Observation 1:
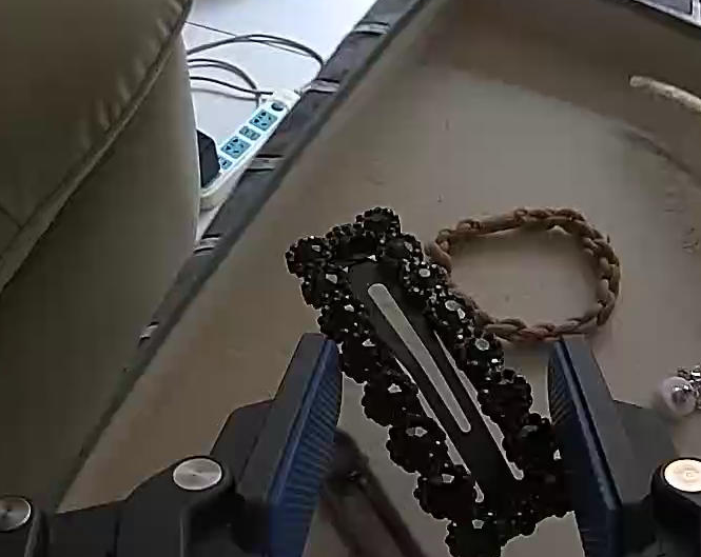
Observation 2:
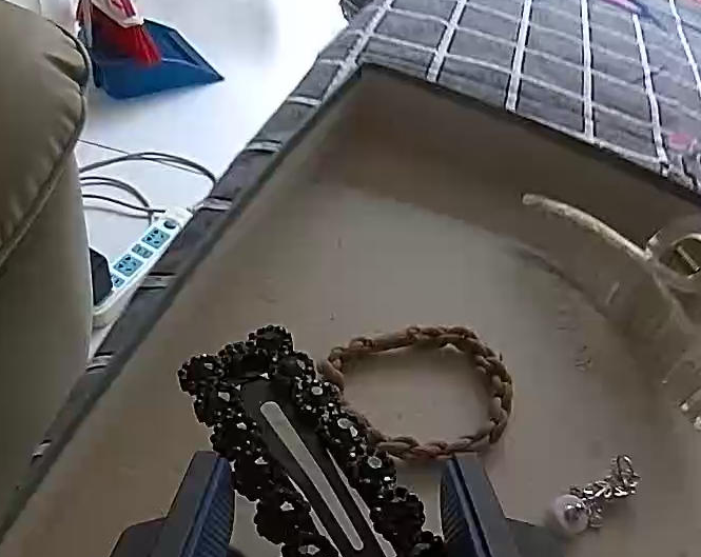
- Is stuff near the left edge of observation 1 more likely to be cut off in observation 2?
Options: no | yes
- yes
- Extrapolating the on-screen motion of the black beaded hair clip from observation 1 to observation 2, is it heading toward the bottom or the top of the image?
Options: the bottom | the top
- the bottom
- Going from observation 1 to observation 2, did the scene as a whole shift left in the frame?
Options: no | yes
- yes
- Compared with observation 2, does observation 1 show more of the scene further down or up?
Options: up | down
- down
